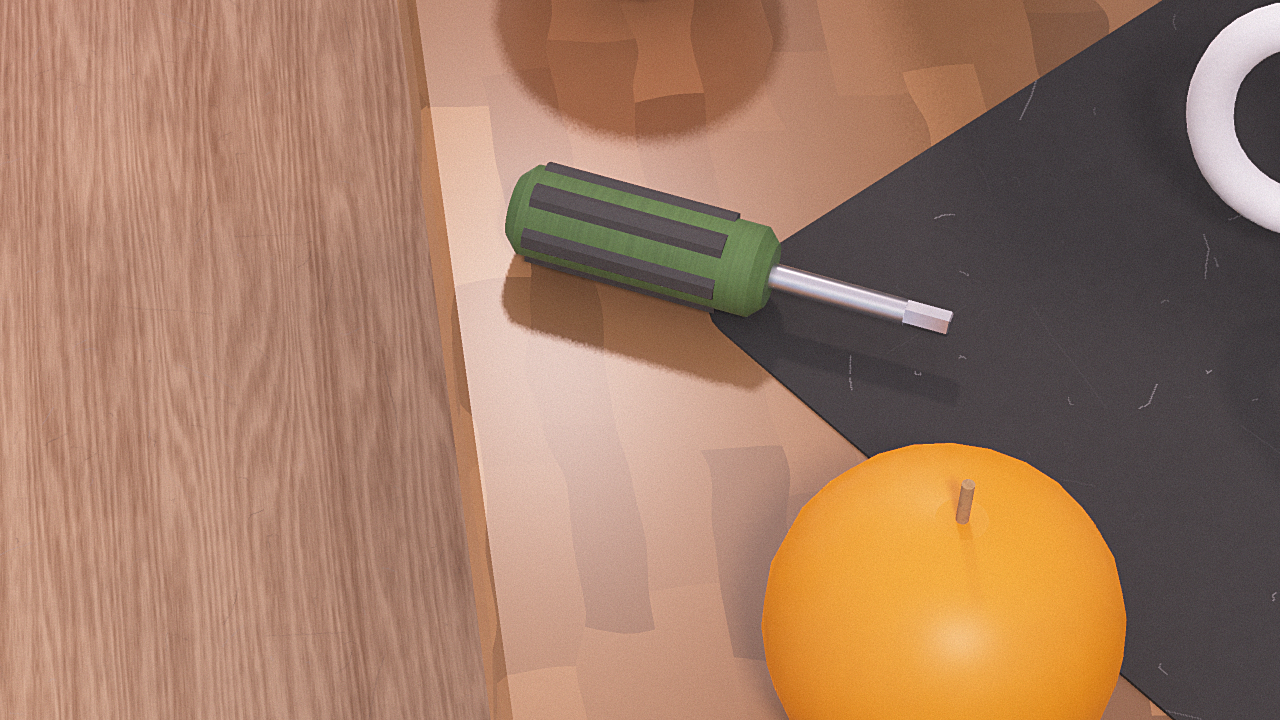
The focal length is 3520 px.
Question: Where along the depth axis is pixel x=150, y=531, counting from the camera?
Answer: I'd say 1546 mm.

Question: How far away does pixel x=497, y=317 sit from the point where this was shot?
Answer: Pixel x=497, y=317 sits about 761 mm away.

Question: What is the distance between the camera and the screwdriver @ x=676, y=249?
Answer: I'd estimate 750 mm.

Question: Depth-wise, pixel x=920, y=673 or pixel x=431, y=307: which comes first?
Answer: Pixel x=920, y=673 is nearer the lens.

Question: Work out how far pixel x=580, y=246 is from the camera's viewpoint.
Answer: Close to 755 mm.

